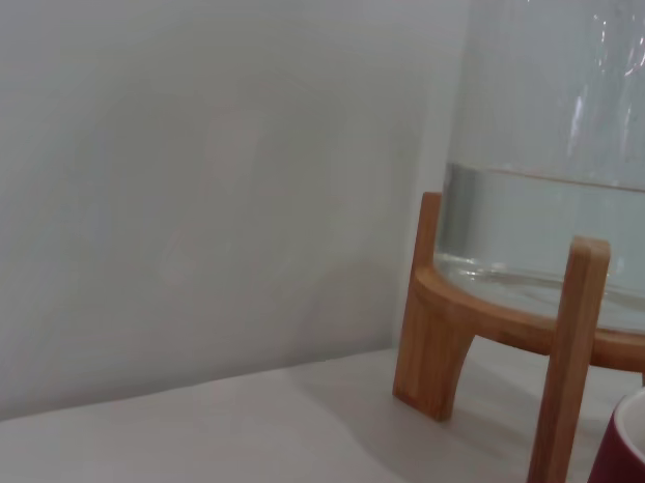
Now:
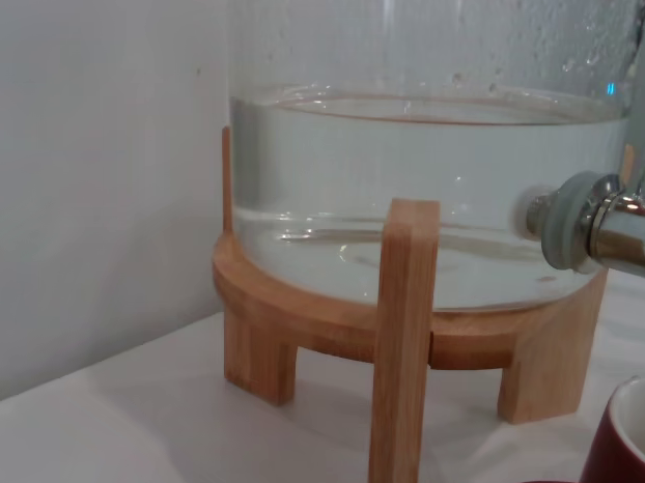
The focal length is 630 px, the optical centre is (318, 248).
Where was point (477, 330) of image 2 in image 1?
[629, 341]
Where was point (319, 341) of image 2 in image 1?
[505, 334]
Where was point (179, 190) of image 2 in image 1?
[371, 243]
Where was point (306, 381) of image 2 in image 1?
[461, 409]
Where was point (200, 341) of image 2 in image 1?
[370, 367]
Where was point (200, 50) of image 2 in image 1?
[406, 138]
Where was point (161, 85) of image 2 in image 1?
[374, 161]
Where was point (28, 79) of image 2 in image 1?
[292, 145]
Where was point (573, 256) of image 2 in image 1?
out of view
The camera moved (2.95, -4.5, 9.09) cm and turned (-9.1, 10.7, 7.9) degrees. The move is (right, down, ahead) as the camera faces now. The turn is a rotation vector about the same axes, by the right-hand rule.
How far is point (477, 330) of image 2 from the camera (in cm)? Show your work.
In image 1: (629, 341)
Lens distortion: small
Without the rotation = (629, 341) rotated by (9.1, -10.7, -7.9) degrees = (495, 205)
Parallax in y = 205 − 330 = -125 px
Pixels from centre = 205 − 248 = -43 px
Depth = (focal length × move down − pixels from centre × move ahead) ÷ parallax = (630 × (-4.5) − (-43) × 9.09) ÷ (-125) = (-2835 − (-390.87)) ÷ (-125) = -2444.13 ÷ (-125) = 19.6 cm
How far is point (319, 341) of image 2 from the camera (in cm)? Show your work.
In image 1: (505, 334)
Lens distortion: small
Without the rotation = (505, 334) rotated by (9.1, -10.7, -7.9) degrees = (384, 215)
Parallax in y = 215 − 341 = -126 px
Pixels from centre = 215 − 248 = -33 px
Depth = (focal length × move down − pixels from centre × move ahead) ÷ parallax = (630 × (-4.5) − (-33) × 9.09) ÷ (-126) = (-2835 − (-299.97)) ÷ (-126) = -2535.03 ÷ (-126) = 20.1 cm
